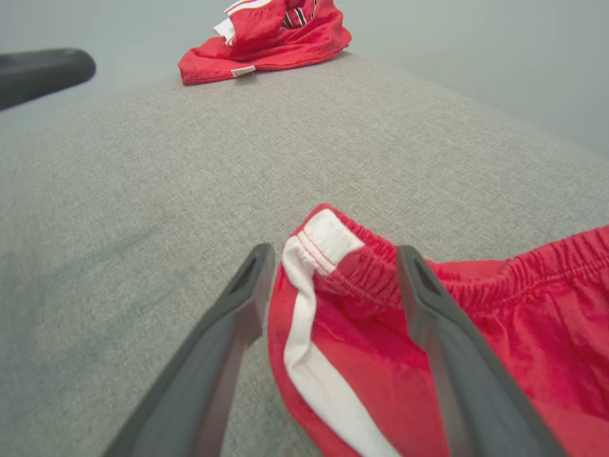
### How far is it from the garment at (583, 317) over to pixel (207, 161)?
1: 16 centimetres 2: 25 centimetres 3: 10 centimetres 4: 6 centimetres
2

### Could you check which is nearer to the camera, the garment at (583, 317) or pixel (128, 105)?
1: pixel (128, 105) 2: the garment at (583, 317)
2

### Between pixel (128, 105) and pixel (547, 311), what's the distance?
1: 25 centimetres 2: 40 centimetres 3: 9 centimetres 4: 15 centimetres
2

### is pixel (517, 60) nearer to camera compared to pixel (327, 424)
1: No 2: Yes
1

